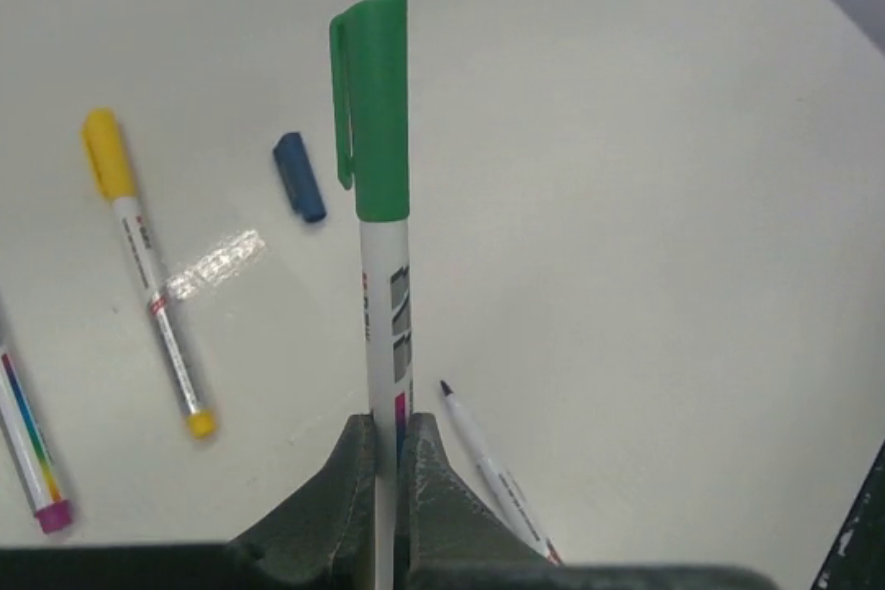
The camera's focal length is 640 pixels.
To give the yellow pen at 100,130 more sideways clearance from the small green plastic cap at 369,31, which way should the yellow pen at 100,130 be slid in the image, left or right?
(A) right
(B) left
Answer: (B)
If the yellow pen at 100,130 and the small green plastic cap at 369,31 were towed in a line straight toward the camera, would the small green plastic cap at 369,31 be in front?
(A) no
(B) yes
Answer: (B)
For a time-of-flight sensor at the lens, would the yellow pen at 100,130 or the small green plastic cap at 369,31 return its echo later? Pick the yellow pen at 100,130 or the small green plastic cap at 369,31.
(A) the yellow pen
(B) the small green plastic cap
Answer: (A)
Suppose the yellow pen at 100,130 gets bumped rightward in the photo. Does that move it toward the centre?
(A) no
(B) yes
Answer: (B)
